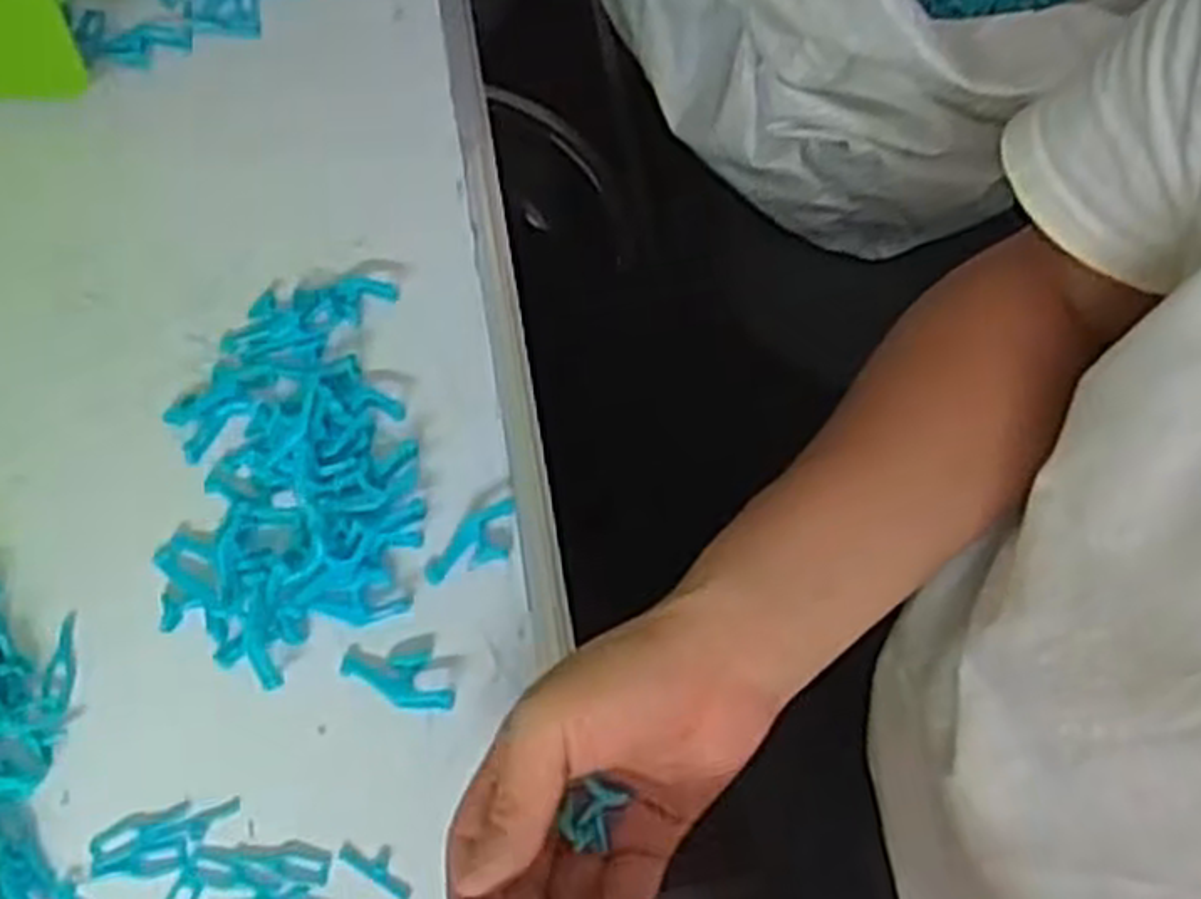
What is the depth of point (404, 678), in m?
0.530
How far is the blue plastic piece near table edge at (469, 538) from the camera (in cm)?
56.2
